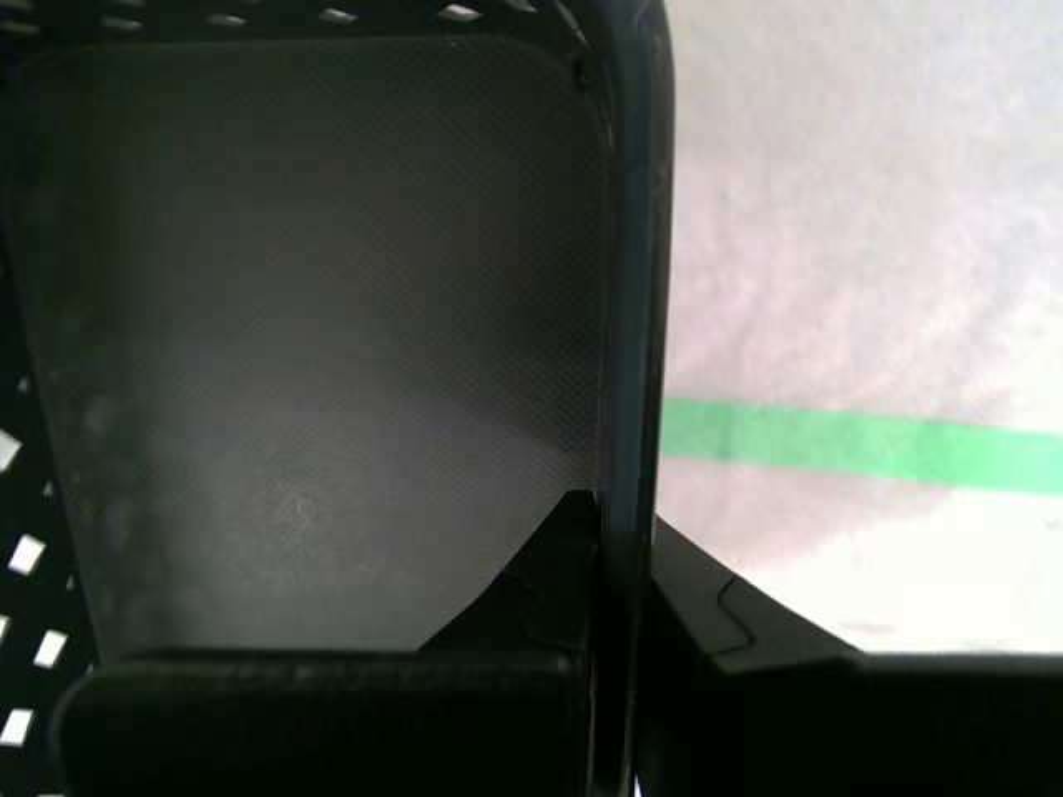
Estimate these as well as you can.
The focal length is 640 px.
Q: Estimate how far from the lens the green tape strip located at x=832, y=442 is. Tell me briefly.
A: I'd estimate 19.9 centimeters.
